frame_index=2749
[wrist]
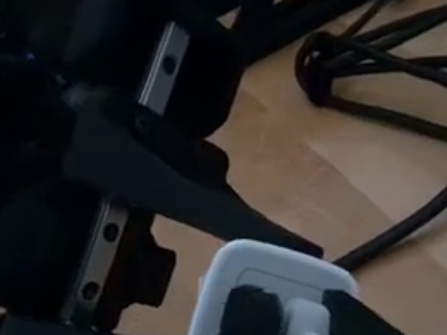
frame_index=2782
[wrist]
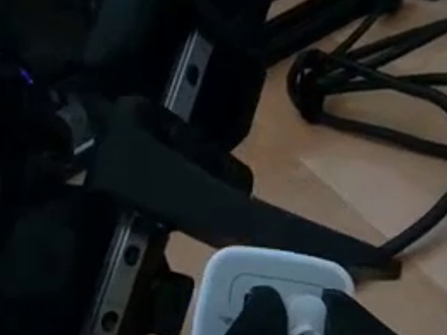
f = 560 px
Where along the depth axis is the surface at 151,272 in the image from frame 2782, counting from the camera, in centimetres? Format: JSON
{"result_cm": 17.7}

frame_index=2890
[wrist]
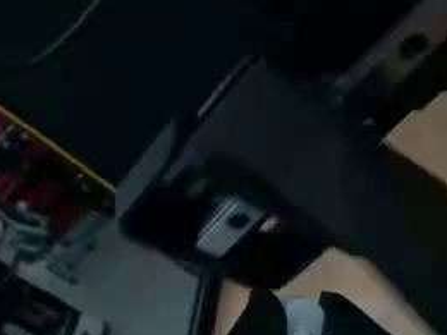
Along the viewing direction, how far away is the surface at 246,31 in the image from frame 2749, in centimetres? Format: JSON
{"result_cm": 67.6}

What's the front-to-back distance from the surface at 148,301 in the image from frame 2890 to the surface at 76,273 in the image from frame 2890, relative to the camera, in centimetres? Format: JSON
{"result_cm": 131.4}

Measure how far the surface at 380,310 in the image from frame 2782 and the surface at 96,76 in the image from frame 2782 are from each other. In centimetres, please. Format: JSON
{"result_cm": 21.1}

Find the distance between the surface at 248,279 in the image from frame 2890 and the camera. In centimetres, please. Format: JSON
{"result_cm": 15.4}

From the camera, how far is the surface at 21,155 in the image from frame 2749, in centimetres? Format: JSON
{"result_cm": 18.3}

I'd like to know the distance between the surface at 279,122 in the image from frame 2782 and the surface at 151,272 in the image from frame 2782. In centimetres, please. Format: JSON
{"result_cm": 37.0}

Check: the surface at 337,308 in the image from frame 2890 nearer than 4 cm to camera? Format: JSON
{"result": false}

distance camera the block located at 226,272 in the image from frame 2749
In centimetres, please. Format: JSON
{"result_cm": 12.0}

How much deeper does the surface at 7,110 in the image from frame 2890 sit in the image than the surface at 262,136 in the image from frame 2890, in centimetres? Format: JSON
{"result_cm": 119.5}

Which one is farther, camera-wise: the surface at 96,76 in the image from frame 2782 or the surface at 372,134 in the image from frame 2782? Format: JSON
{"result": "surface at 372,134 in the image from frame 2782"}

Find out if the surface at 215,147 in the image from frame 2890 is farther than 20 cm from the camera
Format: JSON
{"result": false}

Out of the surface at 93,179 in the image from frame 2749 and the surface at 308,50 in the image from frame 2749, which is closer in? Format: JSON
{"result": "surface at 93,179 in the image from frame 2749"}

